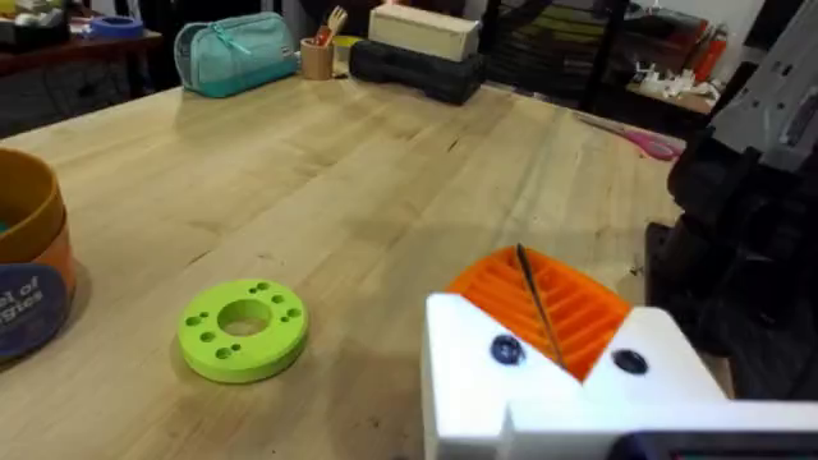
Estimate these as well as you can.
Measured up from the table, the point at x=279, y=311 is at 2 centimeters.
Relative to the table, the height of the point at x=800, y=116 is 20 centimeters.
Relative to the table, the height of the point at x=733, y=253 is 7 centimeters.
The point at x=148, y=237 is 0 centimeters above the table.
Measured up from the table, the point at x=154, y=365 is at 0 centimeters.
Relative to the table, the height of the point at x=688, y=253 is 5 centimeters.
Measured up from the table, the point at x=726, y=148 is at 15 centimeters.
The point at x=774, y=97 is 21 centimeters above the table.
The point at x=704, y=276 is 4 centimeters above the table.
